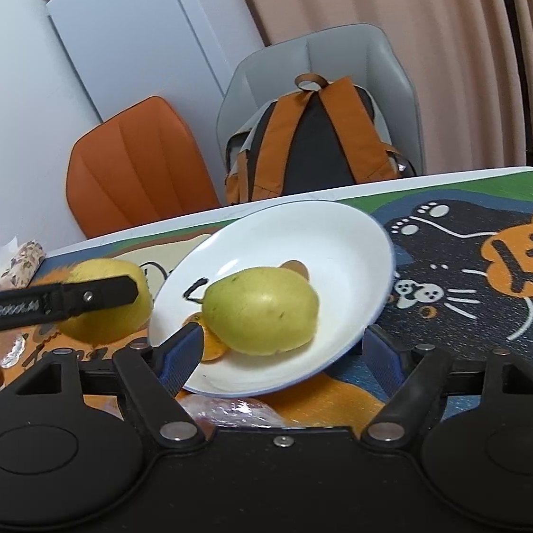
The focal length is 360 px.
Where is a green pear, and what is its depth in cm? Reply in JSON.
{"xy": [262, 309], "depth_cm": 22.2}
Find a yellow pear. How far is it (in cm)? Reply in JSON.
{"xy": [107, 315], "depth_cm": 19.1}
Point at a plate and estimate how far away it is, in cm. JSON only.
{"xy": [368, 235], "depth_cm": 27.3}
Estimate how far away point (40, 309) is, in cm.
14.0
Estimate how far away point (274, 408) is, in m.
0.22
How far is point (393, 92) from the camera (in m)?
0.59
